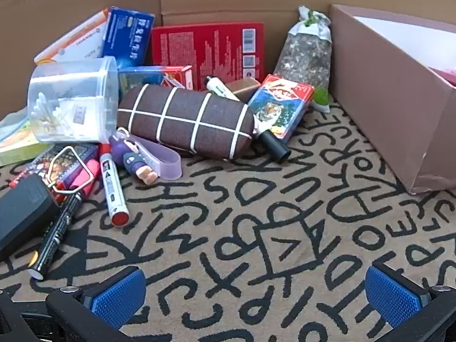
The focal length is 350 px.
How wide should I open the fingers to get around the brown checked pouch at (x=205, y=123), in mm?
About 60 mm.
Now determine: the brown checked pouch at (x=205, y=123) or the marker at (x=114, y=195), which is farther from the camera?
Probably the brown checked pouch.
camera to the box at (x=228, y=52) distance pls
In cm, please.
40.6 cm from the camera.
